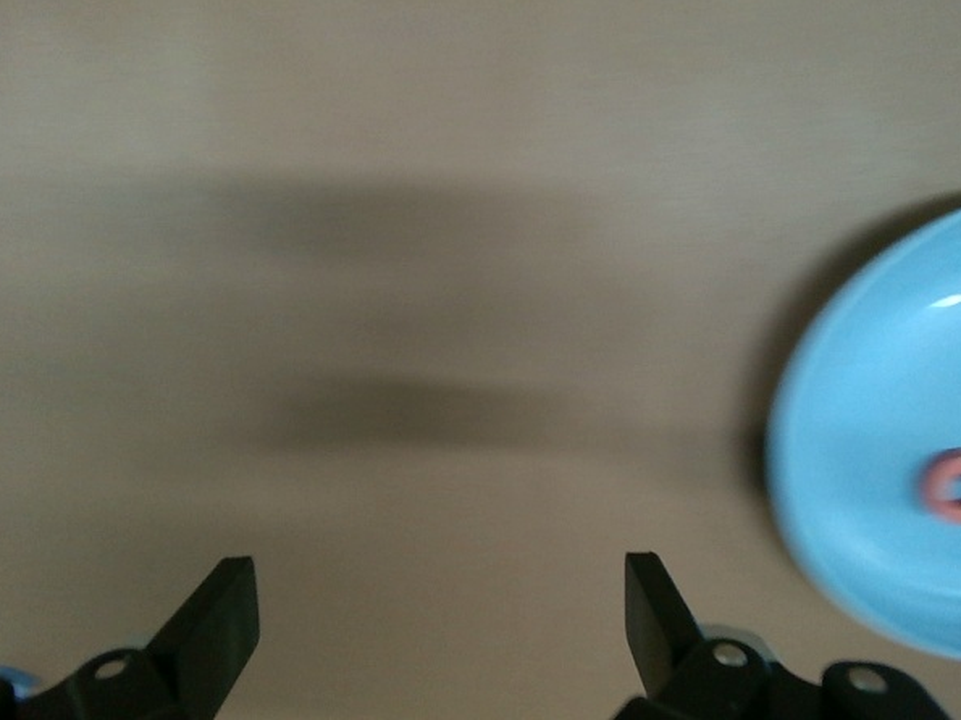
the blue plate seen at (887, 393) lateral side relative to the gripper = right
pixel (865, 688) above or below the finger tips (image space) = below
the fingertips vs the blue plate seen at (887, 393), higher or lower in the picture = lower
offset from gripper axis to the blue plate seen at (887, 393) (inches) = right: 7.1 / up: 0.9
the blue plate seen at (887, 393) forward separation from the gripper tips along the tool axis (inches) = 3.9
